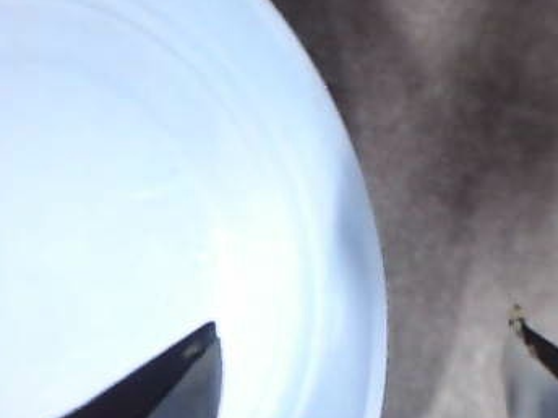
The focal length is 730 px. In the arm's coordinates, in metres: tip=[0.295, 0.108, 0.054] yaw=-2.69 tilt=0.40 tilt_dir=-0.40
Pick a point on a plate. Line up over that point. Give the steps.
Plate: at (96, 161)
Going straight down, the gripper lands at: (418, 317)
Error right in the picture ≈ -0.080 m
Error up in the picture ≈ 0.033 m
Picture right, in the arm's axes = (cos(yaw), sin(yaw)) = (cos(-2.69), sin(-2.69)) = (-0.900, -0.436)
Picture up, in the arm's axes = (-sin(yaw), cos(yaw)) = (0.436, -0.900)
Move = error right × picture right + error up × picture up = -0.080 × (-0.900, -0.436) + 0.033 × (0.436, -0.900) = (0.086, 0.005) m
New position = tip + move = (0.295, 0.108) + (0.086, 0.005) = (0.381, 0.113) m
Distance to move = √(0.086² + 0.005²) = 0.086 m
Already lined up (within 0.02 m)? 0.086 ≥ 0.02, so no
